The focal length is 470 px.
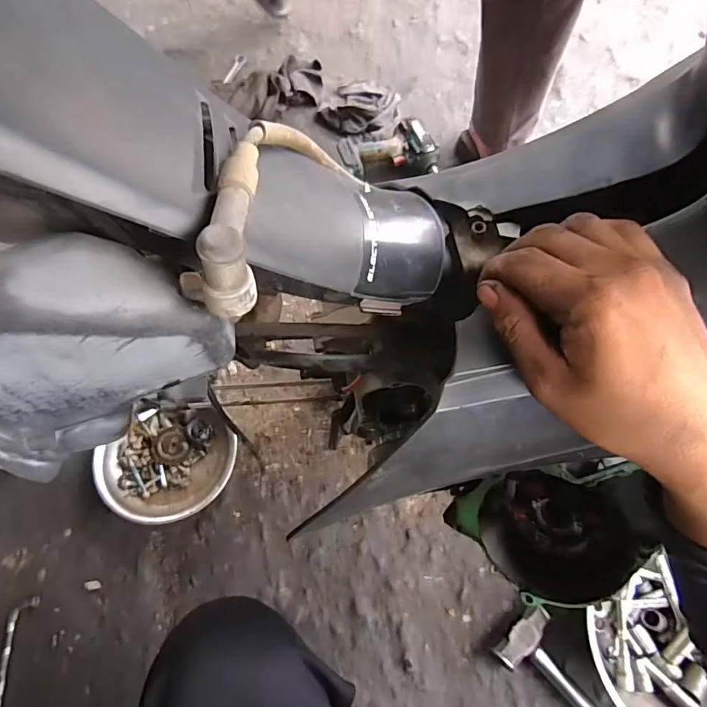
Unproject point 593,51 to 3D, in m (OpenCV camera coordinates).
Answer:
(0.583, -0.733, 1.160)

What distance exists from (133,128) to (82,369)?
0.357 ft

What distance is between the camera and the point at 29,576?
26.38 inches

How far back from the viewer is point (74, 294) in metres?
0.187

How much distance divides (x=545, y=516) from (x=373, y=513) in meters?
0.335

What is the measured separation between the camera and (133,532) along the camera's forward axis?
70.1 cm

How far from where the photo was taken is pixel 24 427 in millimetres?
237

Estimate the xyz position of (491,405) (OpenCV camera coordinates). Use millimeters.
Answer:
(79, 30, 273)

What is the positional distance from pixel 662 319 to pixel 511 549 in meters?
0.334

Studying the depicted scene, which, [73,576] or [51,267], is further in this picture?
[73,576]

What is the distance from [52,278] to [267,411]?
62.1 centimetres

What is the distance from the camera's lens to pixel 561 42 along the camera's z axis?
703 millimetres

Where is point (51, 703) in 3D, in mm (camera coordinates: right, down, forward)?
(-401, 465, 613)

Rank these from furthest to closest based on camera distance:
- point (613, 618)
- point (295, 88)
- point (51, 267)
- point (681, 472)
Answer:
point (295, 88) > point (613, 618) > point (681, 472) > point (51, 267)

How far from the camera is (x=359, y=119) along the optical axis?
1.033 meters

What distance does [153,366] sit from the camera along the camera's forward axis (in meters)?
0.237

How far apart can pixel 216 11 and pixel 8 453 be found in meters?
1.286

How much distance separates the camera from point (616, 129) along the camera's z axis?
0.967 ft

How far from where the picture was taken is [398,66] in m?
1.138

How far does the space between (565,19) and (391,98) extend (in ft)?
1.566

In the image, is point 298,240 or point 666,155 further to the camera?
point 666,155

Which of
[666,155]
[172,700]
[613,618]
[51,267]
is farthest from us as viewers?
[613,618]

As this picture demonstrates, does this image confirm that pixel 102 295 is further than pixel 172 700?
No
